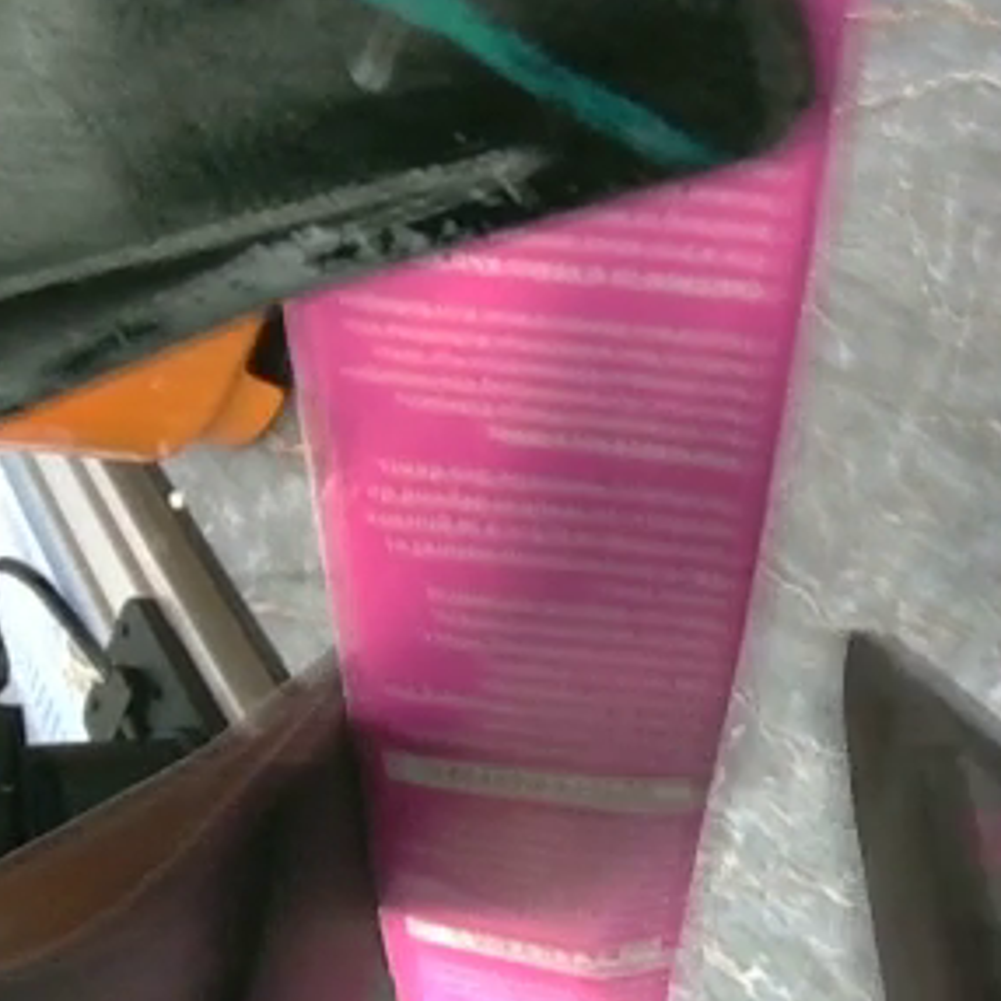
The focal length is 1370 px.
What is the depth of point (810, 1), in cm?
6.8
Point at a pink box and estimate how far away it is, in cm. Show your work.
Location: (551, 404)
Endpoints: (296, 345), (777, 437)
Size in pixels = sqrt((777 - 296)^2 + (437 - 345)^2) = 490 px
Actual size: about 3.2 cm
Distance from the camera = focal length * actual size / size in pixels = 1370 * 3.2 / 490 = 8.9 cm
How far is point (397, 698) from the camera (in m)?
0.112
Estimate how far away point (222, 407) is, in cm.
49.1
